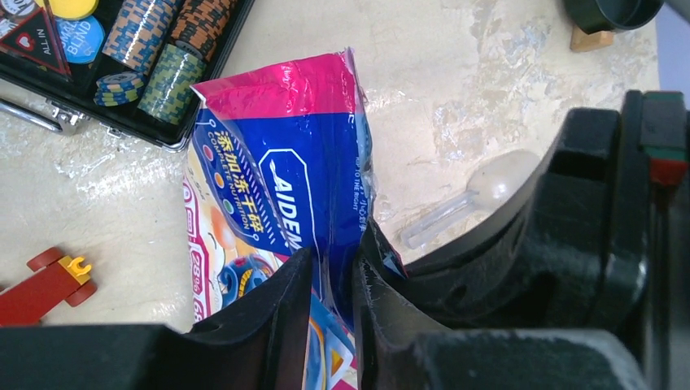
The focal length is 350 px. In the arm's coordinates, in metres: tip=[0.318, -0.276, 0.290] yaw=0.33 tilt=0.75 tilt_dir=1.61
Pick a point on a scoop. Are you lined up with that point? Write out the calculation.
Scoop: pixel (496, 180)
Where the gripper would land, going straight down: (331, 255)
Offset right in the picture ≈ 0.288 m
Offset up in the picture ≈ 0.006 m
Picture right, in the arm's axes = (cos(yaw), sin(yaw)) = (cos(0.33), sin(0.33)) = (0.946, 0.324)
Picture up, in the arm's axes = (-sin(yaw), cos(yaw)) = (-0.324, 0.946)
Move = offset right × picture right + offset up × picture up = 0.288 × (0.946, 0.324) + 0.006 × (-0.324, 0.946) = (0.271, 0.099) m
Goal = tip + move = (0.318, -0.276) + (0.271, 0.099) = (0.589, -0.177) m
Distance to move = √(0.271² + 0.099²) = 0.289 m
Lined up (within 0.02 m)? 0.289 ≥ 0.02, so no
